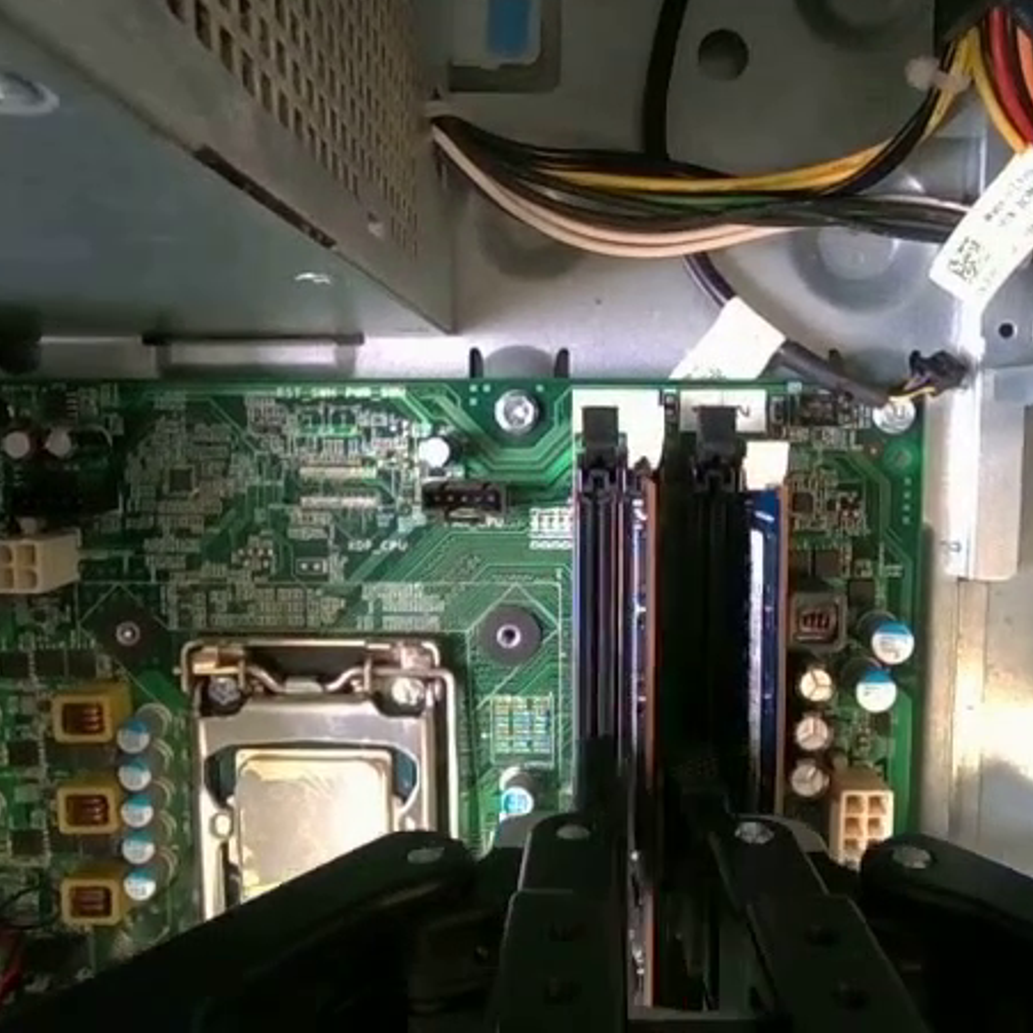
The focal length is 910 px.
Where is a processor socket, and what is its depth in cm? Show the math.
Pixel: (326, 736)
Edges: (199, 778), (454, 758)
Apparent size = √((454 - 199)² + (778 - 758)²) = 256 px
True size ≈ 4.9 cm
Depth = focal length · true size / apparent size = 910 · 4.9 / 256 = 17.4 cm
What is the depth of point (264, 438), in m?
0.17
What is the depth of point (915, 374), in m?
0.17
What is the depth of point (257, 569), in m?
0.18
